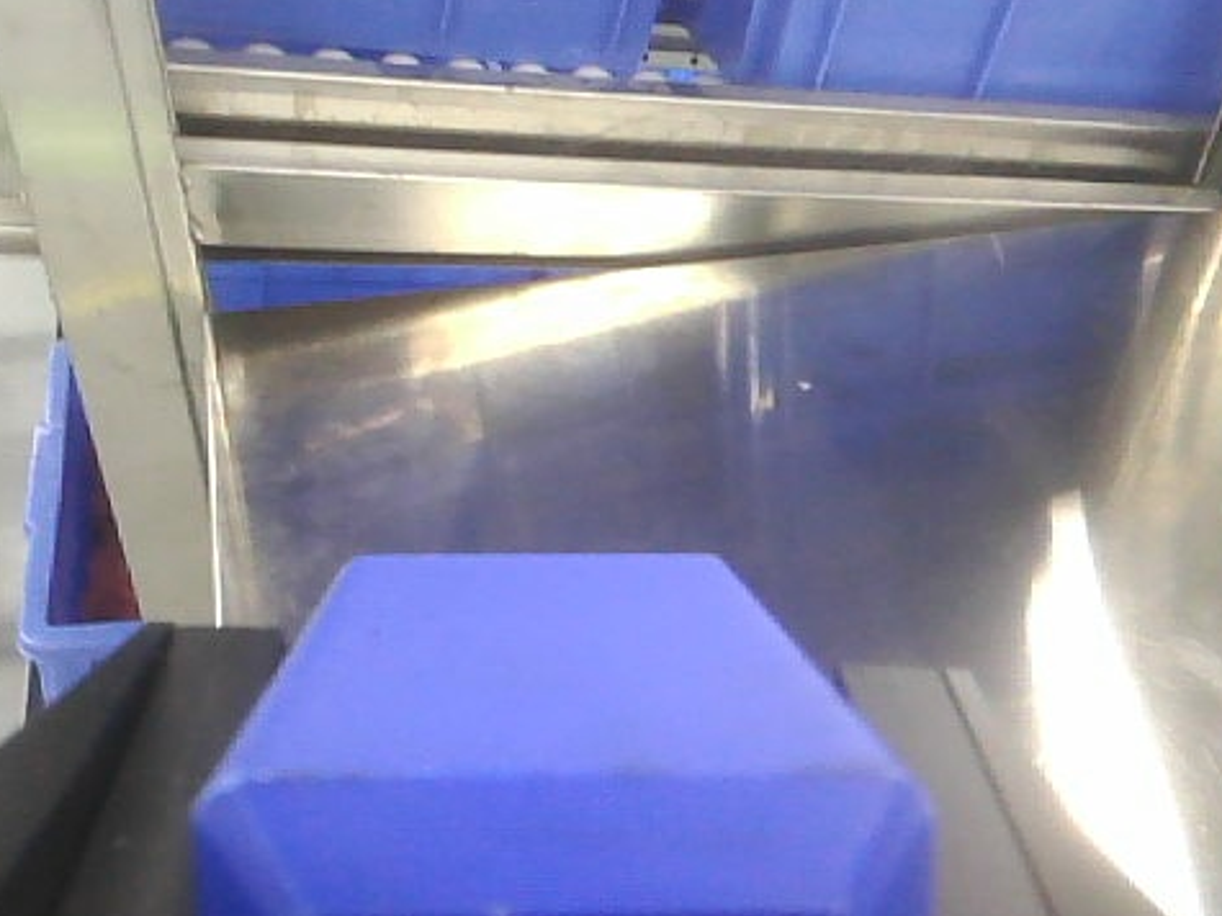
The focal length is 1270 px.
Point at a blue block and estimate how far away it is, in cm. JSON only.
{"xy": [549, 824], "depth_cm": 7.3}
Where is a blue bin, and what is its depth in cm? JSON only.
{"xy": [1076, 6], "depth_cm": 68.9}
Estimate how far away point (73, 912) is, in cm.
8.2
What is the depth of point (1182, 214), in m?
0.705
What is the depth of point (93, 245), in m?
0.550
